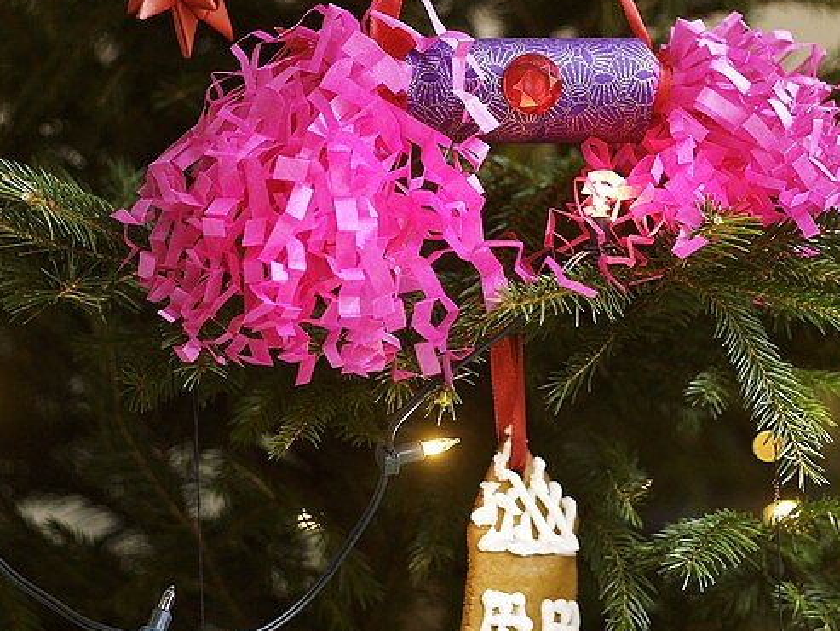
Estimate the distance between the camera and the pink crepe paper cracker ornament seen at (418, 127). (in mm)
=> about 845 mm
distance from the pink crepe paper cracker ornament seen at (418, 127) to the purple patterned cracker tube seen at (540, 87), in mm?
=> about 45 mm
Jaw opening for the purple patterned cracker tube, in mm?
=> about 34 mm
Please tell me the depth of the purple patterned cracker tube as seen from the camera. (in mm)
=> about 863 mm
